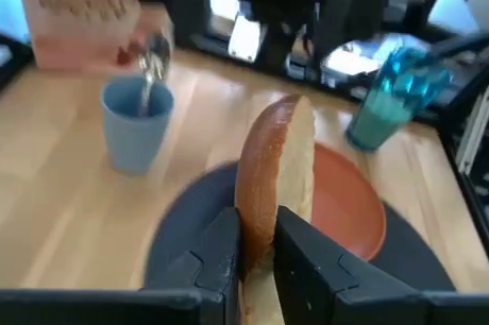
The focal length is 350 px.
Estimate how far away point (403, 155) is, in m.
0.585
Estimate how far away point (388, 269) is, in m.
0.423
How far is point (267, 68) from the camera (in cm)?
62.8
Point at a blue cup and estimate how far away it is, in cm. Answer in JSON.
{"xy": [134, 133], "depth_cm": 35.8}
